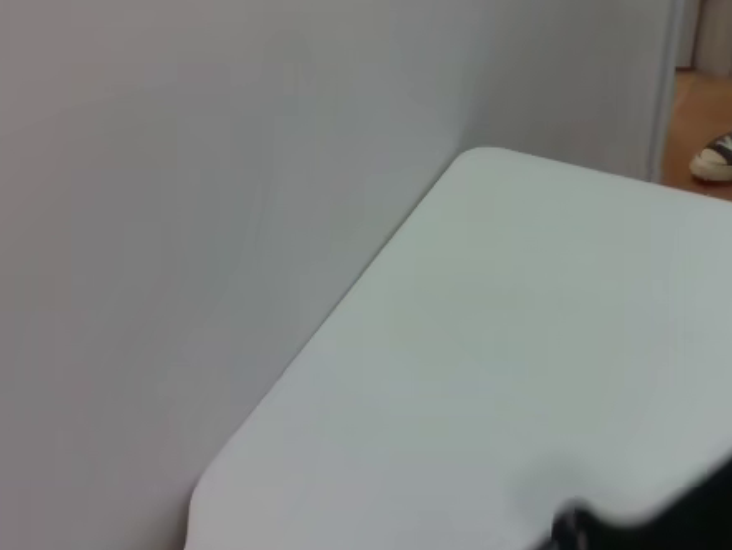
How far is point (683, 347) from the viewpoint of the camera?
0.625 m

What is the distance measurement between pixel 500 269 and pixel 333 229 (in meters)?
0.128

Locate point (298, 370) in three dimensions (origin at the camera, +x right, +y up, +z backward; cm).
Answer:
(-4.2, -6.0, -63.6)

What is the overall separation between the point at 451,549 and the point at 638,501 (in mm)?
105

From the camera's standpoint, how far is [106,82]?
0.423 metres

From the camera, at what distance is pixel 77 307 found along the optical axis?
0.445 m

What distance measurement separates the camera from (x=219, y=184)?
513 millimetres

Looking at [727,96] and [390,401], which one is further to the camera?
[727,96]

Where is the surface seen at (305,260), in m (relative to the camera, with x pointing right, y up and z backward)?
(-0.037, 0.009, -0.616)

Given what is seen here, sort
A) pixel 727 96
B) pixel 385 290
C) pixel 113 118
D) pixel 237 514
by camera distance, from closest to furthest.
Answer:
pixel 113 118, pixel 237 514, pixel 385 290, pixel 727 96

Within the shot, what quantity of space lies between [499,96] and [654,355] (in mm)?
296

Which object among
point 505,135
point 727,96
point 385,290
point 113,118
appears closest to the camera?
point 113,118

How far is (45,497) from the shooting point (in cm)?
46.2

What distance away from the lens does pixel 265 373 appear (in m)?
0.613

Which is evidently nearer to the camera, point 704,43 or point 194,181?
point 194,181

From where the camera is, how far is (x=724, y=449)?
0.566m

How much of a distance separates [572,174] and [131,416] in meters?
0.405

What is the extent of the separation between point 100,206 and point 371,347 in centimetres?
25.1

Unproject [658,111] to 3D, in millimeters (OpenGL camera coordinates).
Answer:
(407, 228, -1401)

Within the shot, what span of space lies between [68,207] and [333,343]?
0.261m

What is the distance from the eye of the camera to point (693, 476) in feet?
1.820

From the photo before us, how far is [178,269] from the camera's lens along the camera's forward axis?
0.503 metres

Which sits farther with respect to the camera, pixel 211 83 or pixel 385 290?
pixel 385 290
